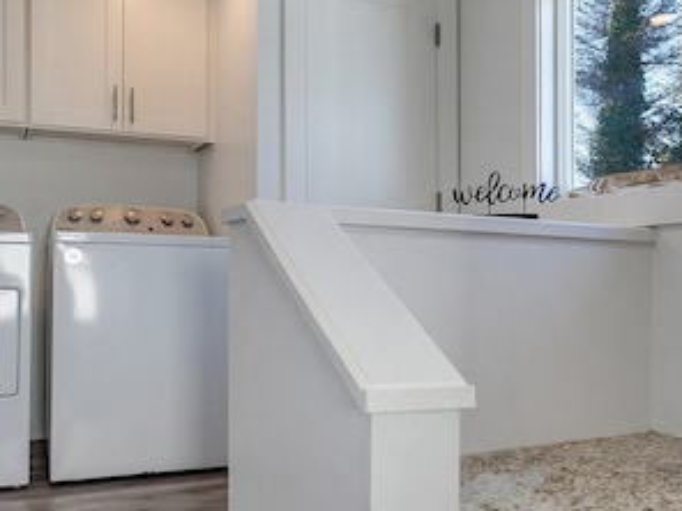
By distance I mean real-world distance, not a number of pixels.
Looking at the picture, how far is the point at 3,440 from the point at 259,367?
1.30 m

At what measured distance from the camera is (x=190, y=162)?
341cm

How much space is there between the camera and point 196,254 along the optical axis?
2663mm

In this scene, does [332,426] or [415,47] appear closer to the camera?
[332,426]

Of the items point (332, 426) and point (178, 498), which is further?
point (178, 498)

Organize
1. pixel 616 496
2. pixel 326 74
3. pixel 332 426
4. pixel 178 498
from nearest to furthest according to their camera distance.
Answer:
pixel 332 426 < pixel 616 496 < pixel 178 498 < pixel 326 74

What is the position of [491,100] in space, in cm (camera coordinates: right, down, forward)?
(60, -62, 285)

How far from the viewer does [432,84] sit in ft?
9.85

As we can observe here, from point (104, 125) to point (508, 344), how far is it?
1.96 metres

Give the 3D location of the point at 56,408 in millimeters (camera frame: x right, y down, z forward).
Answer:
(-938, 504, 2474)

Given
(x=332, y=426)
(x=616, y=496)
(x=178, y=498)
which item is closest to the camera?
(x=332, y=426)

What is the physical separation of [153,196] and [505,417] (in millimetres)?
2066

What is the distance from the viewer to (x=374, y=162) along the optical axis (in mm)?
2899

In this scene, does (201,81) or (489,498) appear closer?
(489,498)

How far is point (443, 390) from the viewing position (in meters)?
1.16

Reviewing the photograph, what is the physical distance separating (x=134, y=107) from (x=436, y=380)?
229 centimetres

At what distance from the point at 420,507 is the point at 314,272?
1.52ft

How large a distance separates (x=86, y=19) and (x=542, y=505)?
2561mm

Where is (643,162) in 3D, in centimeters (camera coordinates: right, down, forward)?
(98, -30, 231)

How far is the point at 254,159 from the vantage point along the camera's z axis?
2712 millimetres

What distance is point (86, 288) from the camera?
251 centimetres

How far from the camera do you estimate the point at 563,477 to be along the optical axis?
159cm

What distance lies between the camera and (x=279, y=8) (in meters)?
2.69
